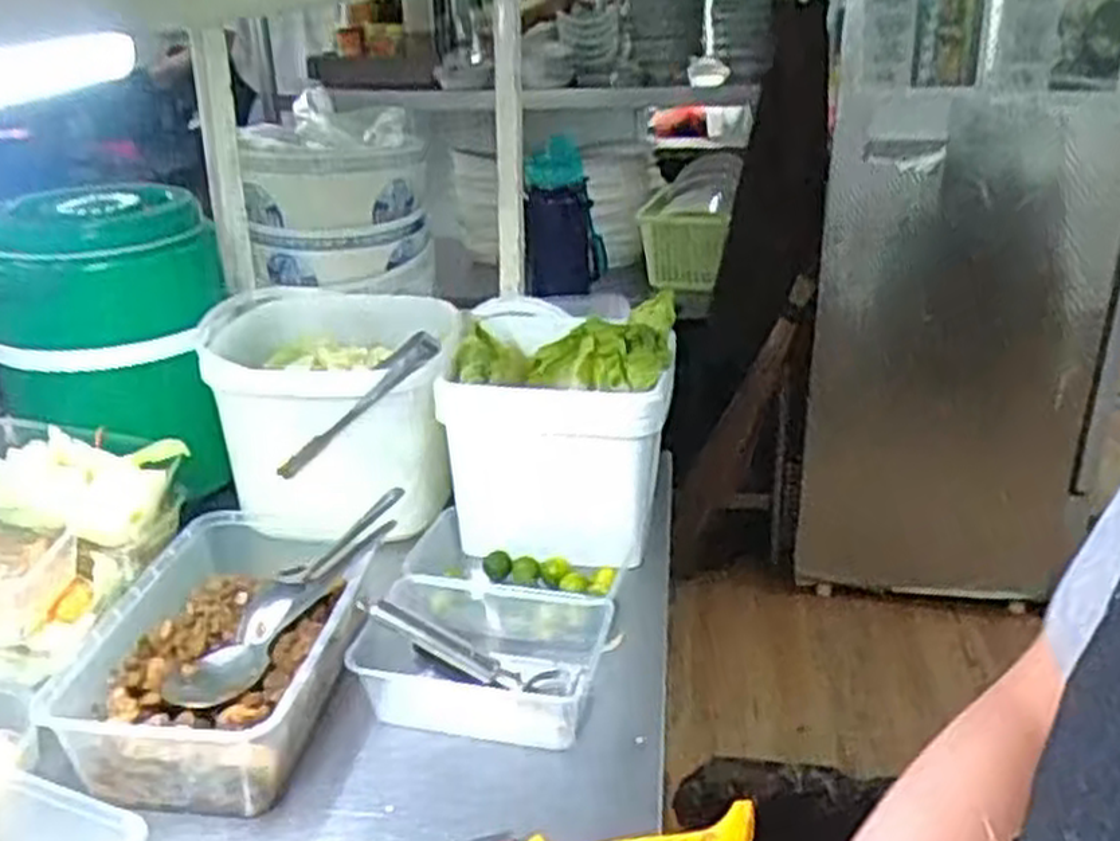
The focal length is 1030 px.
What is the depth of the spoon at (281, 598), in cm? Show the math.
Edges: (182, 707), (404, 490)
Physical size parallel to the image plane ≈ 22.9 cm
Apparent size = √((404 − 182)² + (707 − 490)²) = 310 px
Distance from the camera = focal length × physical size / apparent size = 1030 × 22.9 / 310 = 76.1 cm
